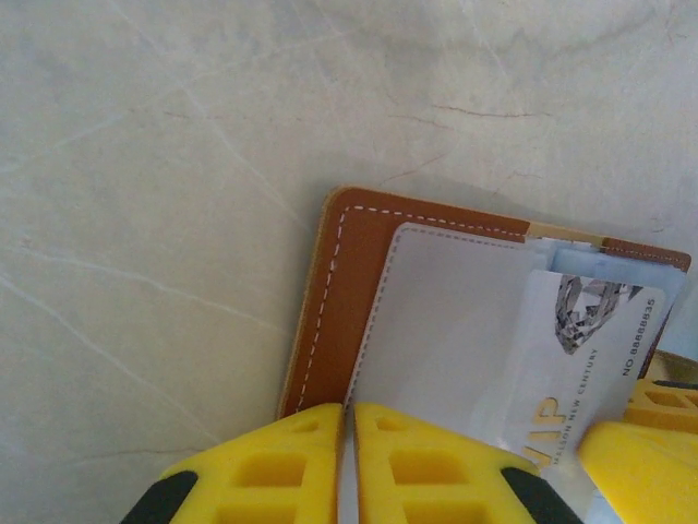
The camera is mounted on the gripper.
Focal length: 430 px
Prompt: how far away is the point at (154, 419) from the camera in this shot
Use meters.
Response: 0.076 meters

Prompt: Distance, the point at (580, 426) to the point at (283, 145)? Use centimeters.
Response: 12.2 centimeters

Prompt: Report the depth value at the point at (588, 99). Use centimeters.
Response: 11.9 centimeters

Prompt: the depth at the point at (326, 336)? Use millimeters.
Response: 85 millimeters

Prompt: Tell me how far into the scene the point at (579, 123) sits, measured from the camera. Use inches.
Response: 4.7 inches

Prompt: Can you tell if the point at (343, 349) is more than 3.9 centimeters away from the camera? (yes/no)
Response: yes

